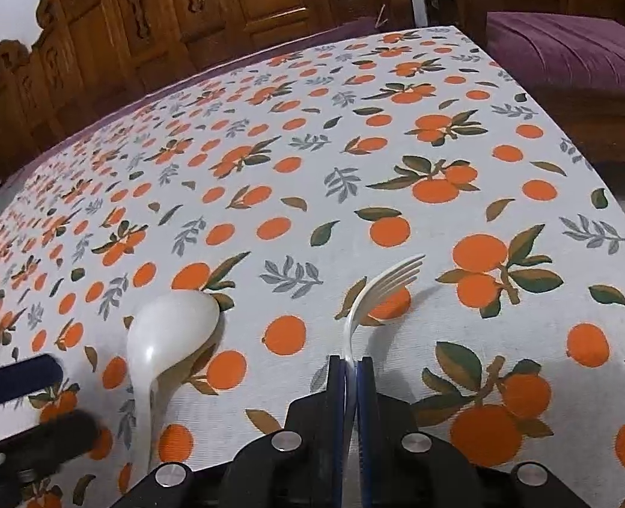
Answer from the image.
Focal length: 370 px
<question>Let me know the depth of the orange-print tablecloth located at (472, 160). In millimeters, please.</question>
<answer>215 mm</answer>
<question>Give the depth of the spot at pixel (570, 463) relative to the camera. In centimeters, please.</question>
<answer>9.2 cm</answer>
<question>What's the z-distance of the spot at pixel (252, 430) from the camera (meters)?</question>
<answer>0.141 m</answer>
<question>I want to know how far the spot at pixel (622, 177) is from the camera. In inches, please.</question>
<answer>25.8 in</answer>
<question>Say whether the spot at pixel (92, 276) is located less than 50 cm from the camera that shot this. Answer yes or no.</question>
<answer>Yes</answer>
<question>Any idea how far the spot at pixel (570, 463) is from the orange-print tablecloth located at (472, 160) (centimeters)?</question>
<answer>18.3 cm</answer>
